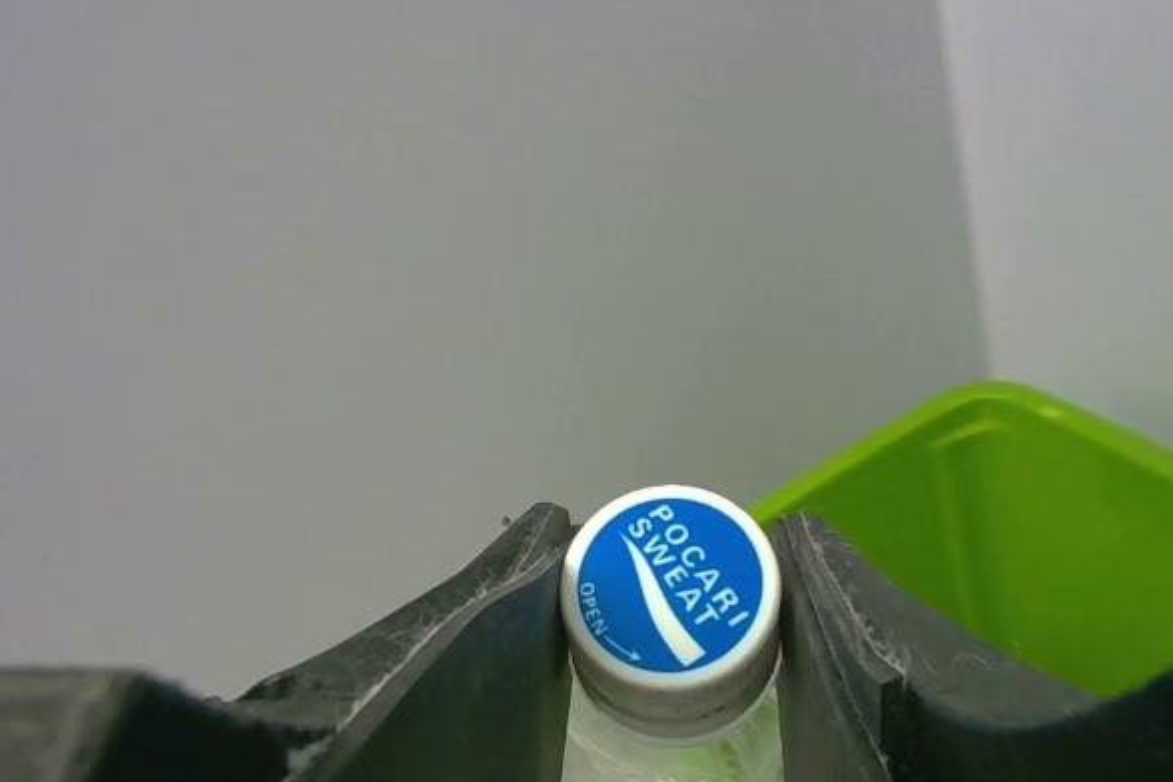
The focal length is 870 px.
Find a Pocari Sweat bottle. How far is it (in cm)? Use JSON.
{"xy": [669, 575], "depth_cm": 11.1}
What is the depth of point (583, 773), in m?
0.135
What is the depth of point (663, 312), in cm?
60.3
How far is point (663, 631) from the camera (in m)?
0.107
